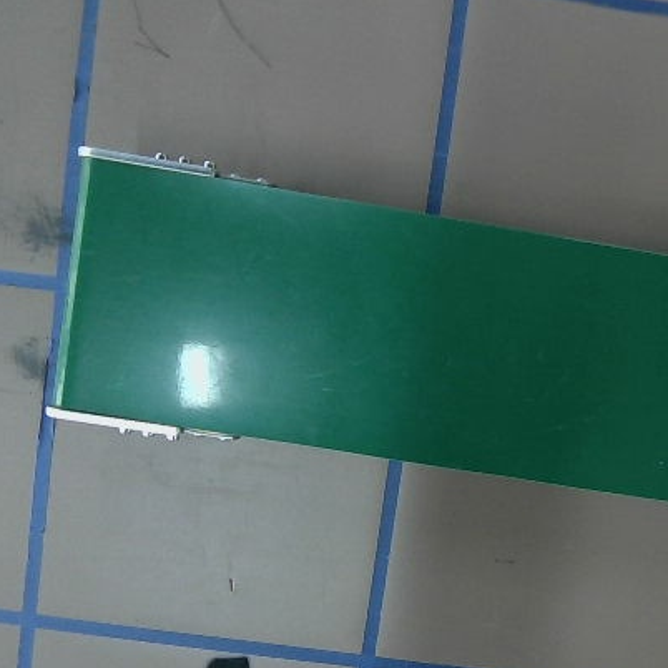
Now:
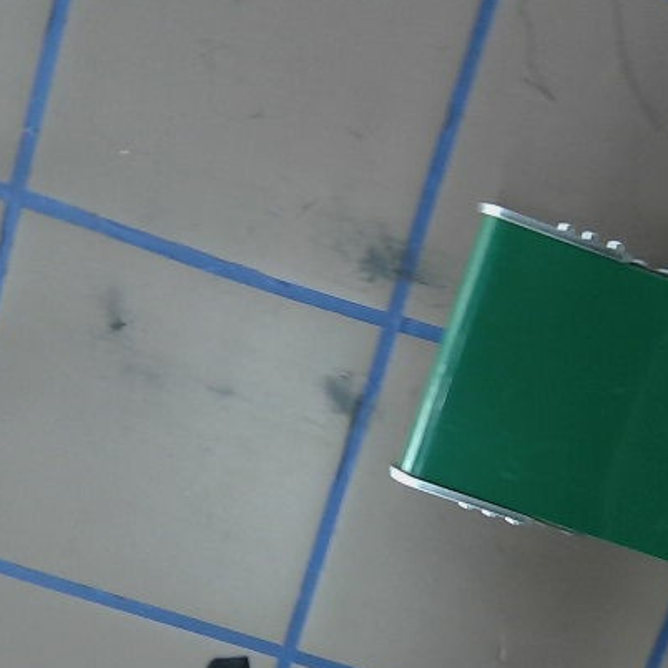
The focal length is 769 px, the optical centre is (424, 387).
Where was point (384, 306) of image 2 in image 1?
[53, 271]
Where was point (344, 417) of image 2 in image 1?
[37, 382]
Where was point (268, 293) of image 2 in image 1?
out of view
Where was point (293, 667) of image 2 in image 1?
[37, 632]
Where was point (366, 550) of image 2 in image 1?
[83, 506]
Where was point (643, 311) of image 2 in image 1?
[237, 217]
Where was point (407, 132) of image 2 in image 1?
[42, 109]
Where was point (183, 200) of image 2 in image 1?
out of view
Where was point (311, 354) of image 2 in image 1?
out of view
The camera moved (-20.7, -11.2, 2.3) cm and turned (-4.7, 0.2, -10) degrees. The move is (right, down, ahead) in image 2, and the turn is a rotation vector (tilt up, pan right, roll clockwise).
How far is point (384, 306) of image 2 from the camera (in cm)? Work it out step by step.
Match in image 1: (53, 271)
Lens distortion: small
Corrected for the turn = (53, 271) rotated by (4.7, -0.2, 10) degrees = (74, 141)
Disparity in x = 74 - 384 = -310 px
Pixels from centre = 74 - 424 = -350 px
Depth = (focal length * move right - pixels from centre * move ahead) / disparity = (769 * (-20.7) - (-350) * 2.3) / (-310) = (-15918.3 - (-805)) / (-310) = -15113.3 / (-310) = 48.8 cm
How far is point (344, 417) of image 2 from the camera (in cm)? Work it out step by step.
Match in image 1: (37, 382)
Lens distortion: small
Corrected for the turn = (37, 382) rotated by (4.7, -0.2, 10) degrees = (43, 251)
Disparity in x = 43 - 344 = -301 px
Pixels from centre = 43 - 424 = -381 px
Depth = (focal length * move right - pixels from centre * move ahead) / disparity = (769 * (-20.7) - (-381) * 2.3) / (-301) = (-15918.3 - (-876.3)) / (-301) = -15042 / (-301) = 50.0 cm
